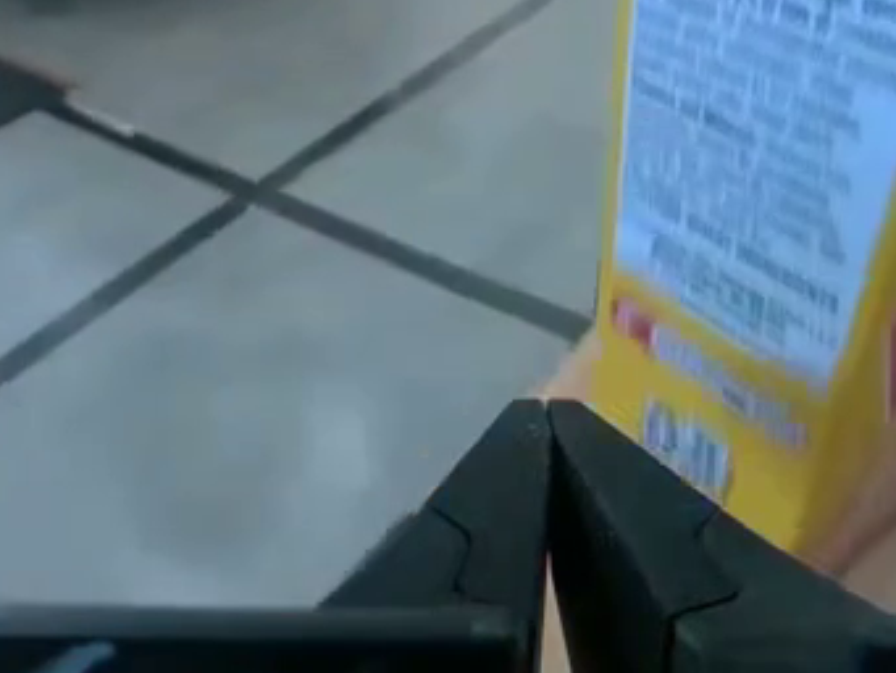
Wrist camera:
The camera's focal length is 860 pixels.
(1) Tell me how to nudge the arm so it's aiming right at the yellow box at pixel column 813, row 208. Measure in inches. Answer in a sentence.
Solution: Move 1.0 in right and 1.3 in up.
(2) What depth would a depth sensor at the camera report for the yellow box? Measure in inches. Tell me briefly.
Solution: 3.5 in or so.
